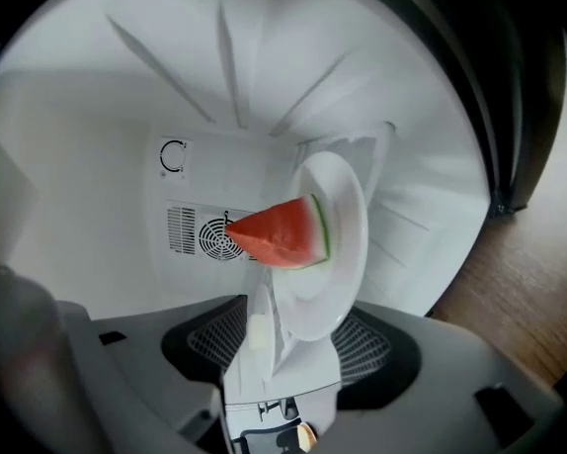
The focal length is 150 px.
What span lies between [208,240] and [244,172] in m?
0.139

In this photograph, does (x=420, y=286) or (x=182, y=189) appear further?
(x=182, y=189)

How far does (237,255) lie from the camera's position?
0.941ft

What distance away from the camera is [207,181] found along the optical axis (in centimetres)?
21.8

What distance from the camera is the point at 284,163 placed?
9.24 inches

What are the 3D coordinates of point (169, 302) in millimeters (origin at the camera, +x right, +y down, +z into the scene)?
(-277, 180, 288)

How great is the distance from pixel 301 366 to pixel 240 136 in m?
0.436

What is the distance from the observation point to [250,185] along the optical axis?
23.8cm

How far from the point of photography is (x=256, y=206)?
25.6 cm

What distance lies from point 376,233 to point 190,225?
334 millimetres

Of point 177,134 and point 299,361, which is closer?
point 177,134

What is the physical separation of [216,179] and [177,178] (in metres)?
0.065

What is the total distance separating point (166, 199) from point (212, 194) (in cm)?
8.1

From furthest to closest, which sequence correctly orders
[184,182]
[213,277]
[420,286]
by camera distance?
[213,277], [184,182], [420,286]

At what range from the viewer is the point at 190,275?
0.927 feet

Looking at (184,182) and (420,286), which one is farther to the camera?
(184,182)

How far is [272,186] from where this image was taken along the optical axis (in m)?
0.248

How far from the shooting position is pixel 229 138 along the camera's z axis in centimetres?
20.0

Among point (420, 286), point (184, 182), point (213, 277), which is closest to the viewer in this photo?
point (420, 286)

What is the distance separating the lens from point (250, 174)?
0.231 m

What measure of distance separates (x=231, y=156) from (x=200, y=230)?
139 mm

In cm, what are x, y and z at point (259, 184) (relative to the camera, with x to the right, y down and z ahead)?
(-4.0, -7.1, 24.1)

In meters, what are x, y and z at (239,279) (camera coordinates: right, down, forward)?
(-0.098, 0.116, 0.315)
